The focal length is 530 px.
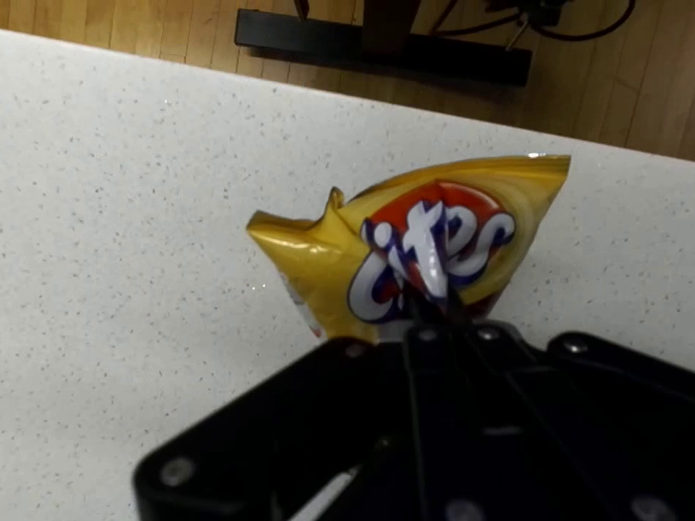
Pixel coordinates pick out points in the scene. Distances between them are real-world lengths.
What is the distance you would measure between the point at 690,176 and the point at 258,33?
94.5 cm

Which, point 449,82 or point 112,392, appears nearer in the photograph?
point 112,392

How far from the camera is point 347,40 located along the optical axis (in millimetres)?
1089

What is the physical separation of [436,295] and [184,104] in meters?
0.259

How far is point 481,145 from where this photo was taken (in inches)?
13.50

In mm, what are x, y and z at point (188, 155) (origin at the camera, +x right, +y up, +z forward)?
(-106, 69, 347)

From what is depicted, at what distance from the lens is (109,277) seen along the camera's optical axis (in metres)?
0.360

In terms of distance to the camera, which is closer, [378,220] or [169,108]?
[378,220]

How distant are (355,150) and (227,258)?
112 mm

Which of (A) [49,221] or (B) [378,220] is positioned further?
(A) [49,221]

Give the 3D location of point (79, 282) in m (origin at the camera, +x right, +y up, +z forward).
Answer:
(-0.186, -0.015, 0.361)

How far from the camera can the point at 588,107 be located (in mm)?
1170

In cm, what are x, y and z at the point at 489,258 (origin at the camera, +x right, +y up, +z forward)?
(4.3, 0.1, 16.3)

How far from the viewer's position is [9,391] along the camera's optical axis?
1.225 feet

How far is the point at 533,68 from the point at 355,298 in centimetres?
115.6

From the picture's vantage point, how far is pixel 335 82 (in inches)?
46.27

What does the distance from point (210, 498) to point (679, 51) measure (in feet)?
4.550

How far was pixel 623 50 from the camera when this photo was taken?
1153 mm

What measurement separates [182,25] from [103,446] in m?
1.047

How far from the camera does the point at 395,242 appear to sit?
15.8cm

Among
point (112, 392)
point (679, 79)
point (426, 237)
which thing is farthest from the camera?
point (679, 79)

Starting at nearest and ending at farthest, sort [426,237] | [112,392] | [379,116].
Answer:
[426,237] → [379,116] → [112,392]

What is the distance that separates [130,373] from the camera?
1.213ft
